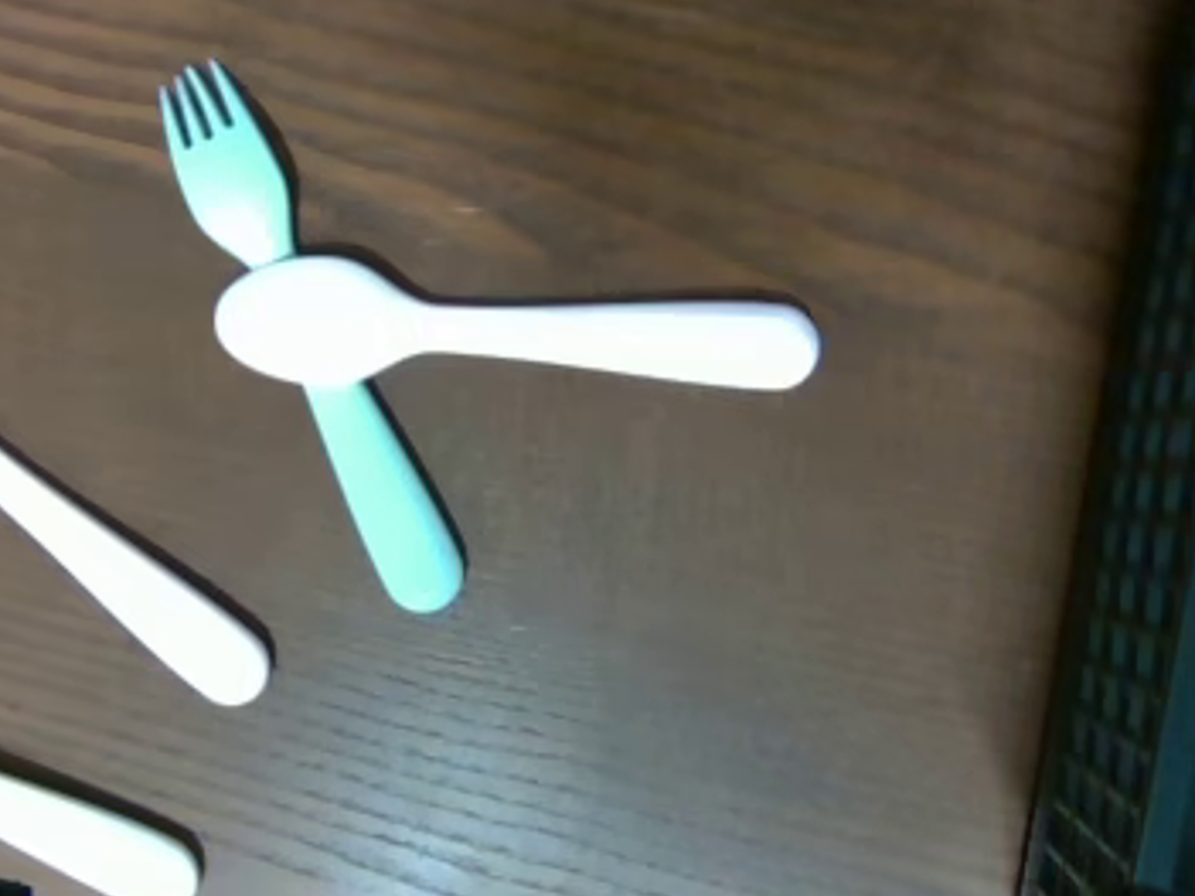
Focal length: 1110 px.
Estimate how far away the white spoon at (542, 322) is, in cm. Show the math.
True size ~ 15.9 cm
Edges: (216, 318), (815, 327)
Size in pixels = sqrt((815 - 216)**2 + (327 - 318)**2) = 599 px
Depth = focal length * true size / size in pixels = 1110 * 15.9 / 599 = 29.5 cm
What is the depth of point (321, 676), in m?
0.31
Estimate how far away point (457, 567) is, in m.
0.30
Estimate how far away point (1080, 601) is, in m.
0.29
